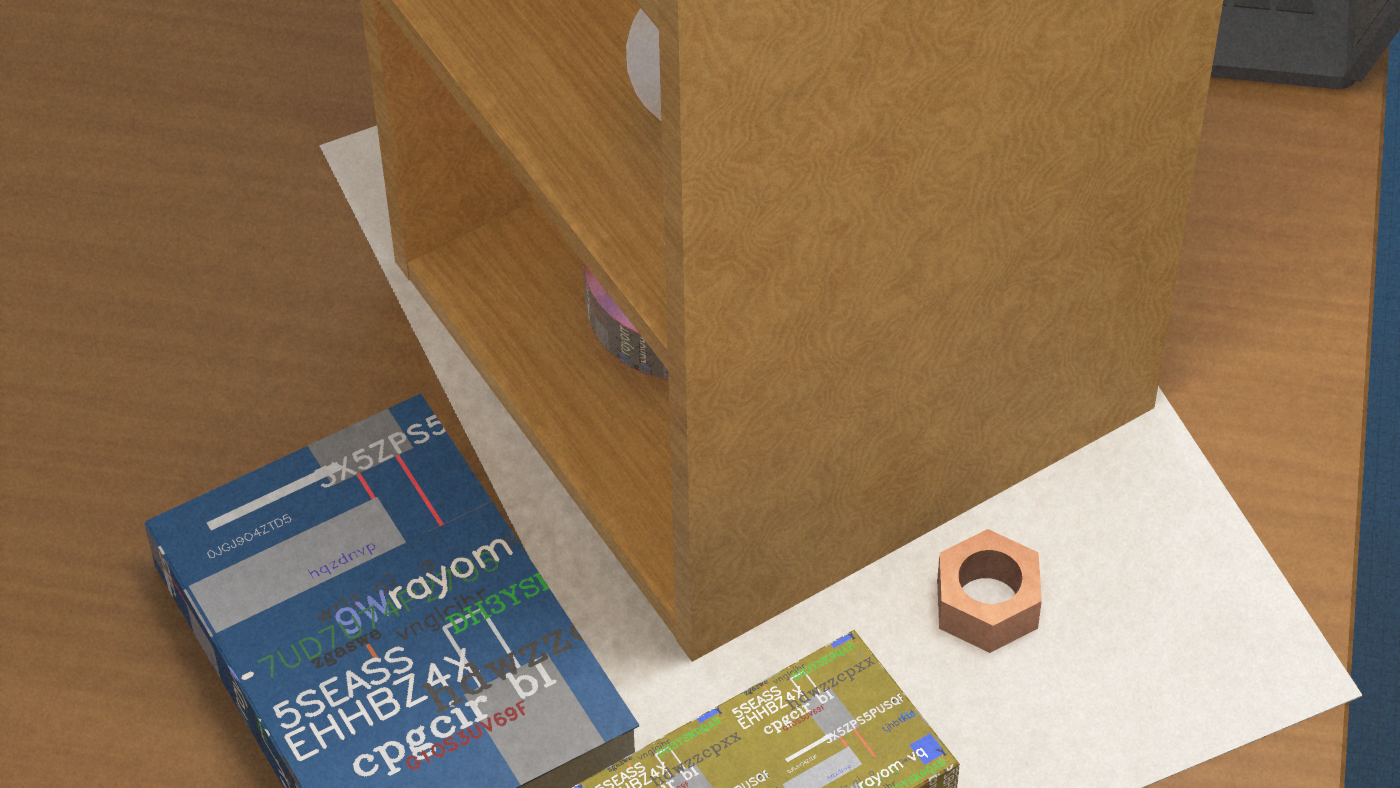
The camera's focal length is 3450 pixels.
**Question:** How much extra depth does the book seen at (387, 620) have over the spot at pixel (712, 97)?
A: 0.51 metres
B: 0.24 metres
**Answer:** B

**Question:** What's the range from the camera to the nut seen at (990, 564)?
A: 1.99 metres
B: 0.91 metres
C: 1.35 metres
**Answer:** C

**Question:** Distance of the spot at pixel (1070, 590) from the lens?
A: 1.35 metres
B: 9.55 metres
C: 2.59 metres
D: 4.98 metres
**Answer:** A

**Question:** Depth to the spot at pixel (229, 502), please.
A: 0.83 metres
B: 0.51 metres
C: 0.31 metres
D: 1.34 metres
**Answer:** D

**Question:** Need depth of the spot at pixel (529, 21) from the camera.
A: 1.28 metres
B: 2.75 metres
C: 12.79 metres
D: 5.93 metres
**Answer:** A

